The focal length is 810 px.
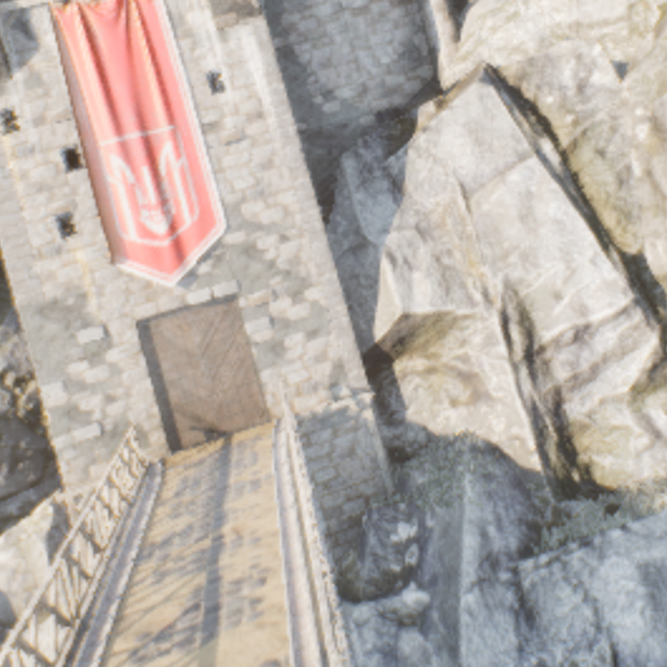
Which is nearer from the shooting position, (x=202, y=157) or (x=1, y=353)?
(x=202, y=157)

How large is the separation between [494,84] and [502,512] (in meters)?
12.8

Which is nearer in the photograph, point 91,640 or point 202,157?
point 91,640

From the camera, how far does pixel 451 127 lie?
2526cm

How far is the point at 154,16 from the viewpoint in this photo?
22937mm

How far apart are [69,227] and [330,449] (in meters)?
10.1

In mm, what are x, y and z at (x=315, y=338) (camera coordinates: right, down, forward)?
(-496, -66, 24932)

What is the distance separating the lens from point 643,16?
22.8 m

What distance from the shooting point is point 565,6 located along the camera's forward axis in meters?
24.0

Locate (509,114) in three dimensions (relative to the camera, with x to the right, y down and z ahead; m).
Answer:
(5.55, -6.92, 24.25)

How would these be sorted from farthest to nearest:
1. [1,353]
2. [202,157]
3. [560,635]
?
[1,353]
[202,157]
[560,635]

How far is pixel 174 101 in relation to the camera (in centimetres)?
2338

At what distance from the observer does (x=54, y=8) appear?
22572 millimetres

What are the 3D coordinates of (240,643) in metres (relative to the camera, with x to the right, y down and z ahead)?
(-1.32, 4.30, 13.24)

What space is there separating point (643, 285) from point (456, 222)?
5.82 meters

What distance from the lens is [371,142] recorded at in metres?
27.0

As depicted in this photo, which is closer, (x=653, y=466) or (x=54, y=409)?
(x=653, y=466)

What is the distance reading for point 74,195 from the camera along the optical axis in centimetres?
2359

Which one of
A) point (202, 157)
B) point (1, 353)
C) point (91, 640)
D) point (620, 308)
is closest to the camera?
point (91, 640)

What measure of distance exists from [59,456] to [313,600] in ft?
43.4

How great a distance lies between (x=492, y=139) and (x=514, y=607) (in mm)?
12902

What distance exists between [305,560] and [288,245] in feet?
37.1

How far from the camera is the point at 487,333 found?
24.1 m
